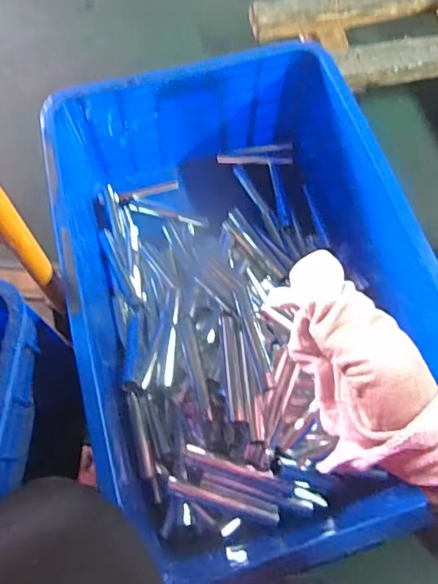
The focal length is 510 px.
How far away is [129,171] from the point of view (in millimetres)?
942

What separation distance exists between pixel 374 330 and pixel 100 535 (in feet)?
0.909

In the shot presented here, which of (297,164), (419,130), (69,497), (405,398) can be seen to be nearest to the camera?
(405,398)

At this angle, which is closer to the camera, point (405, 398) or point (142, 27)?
point (405, 398)

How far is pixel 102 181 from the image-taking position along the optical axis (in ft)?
2.940

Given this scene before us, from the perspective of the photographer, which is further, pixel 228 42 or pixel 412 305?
pixel 228 42

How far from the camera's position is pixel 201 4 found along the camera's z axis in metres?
1.145

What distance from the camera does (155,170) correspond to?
2.986 ft

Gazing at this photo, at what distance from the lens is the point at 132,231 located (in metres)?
0.863

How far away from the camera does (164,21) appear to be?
1.155m

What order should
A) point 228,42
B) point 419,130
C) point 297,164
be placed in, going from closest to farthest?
1. point 297,164
2. point 419,130
3. point 228,42

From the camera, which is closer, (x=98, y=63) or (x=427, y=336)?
(x=427, y=336)

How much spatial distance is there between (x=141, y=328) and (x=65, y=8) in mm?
911

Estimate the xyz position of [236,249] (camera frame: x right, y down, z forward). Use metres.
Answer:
(0.028, -0.073, 0.836)

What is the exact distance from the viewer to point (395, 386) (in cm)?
38.6

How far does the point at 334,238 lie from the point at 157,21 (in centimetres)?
73.6

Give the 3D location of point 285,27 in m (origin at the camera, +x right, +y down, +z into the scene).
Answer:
(0.144, -0.569, 1.019)

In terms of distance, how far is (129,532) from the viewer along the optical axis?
0.484 m

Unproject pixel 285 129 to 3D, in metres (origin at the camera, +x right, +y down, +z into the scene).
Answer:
(0.124, -0.305, 0.916)

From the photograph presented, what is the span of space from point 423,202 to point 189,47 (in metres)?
0.634

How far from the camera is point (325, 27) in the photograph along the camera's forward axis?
1.022 m

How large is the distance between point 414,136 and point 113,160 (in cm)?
60.3

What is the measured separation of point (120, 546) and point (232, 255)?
1.506 ft
